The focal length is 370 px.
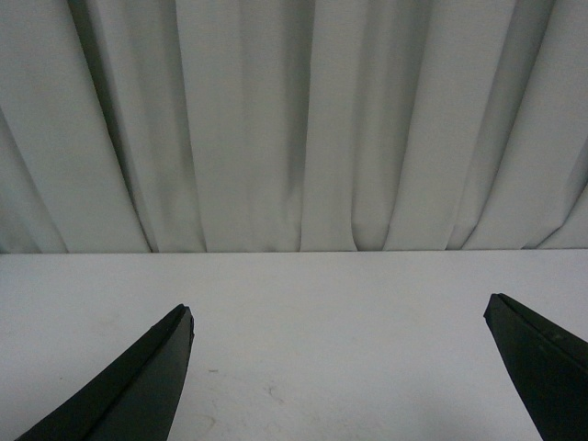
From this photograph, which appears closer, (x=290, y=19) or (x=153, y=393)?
(x=153, y=393)

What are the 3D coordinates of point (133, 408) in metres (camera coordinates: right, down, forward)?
(-0.032, 0.036, 0.071)

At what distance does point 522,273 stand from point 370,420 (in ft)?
1.078

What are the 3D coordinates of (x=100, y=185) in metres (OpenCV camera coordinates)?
(-0.261, -0.054, 0.490)

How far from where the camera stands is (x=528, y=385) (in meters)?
0.085

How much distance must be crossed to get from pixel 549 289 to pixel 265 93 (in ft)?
1.473

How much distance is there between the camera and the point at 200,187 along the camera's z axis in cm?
48.8

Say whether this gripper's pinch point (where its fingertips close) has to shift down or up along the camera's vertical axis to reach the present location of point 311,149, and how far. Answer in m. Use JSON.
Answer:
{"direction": "up", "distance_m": 0.114}

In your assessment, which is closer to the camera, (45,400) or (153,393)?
(153,393)

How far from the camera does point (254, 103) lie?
423 mm

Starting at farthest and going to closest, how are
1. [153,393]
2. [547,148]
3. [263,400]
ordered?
[547,148], [263,400], [153,393]

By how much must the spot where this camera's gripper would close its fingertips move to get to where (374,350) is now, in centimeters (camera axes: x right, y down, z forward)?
(8.1, 11.7, 30.6)

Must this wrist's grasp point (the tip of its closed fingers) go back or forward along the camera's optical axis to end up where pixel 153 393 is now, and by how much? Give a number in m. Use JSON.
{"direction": "back", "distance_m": 0.022}

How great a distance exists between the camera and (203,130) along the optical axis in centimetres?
43.9

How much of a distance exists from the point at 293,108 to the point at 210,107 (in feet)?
0.316

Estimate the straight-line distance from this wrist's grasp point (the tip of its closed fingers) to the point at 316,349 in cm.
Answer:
33.1

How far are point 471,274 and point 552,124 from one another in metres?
0.215

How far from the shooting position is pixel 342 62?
0.385 m

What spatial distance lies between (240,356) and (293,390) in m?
0.074

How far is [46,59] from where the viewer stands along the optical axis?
397 mm

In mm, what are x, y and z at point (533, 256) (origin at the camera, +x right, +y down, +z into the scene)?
(360, 48, 547)

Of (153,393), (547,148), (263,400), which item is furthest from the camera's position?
(547,148)

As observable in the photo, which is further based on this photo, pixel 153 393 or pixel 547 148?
pixel 547 148

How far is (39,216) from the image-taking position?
529 mm

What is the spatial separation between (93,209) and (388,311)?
0.427 metres

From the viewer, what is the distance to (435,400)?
353 millimetres

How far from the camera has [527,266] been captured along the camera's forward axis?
528mm
